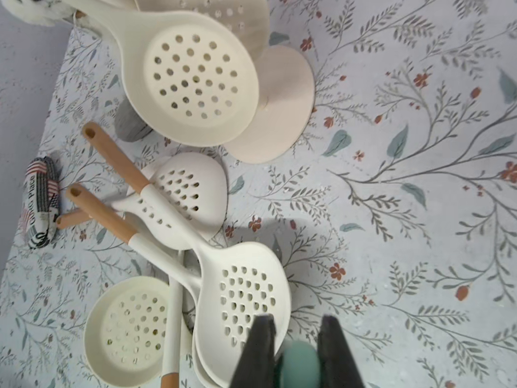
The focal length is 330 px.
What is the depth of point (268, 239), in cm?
35.3
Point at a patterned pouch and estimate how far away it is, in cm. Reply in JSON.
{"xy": [40, 204], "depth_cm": 54.9}
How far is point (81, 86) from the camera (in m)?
0.65
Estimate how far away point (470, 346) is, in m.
0.24
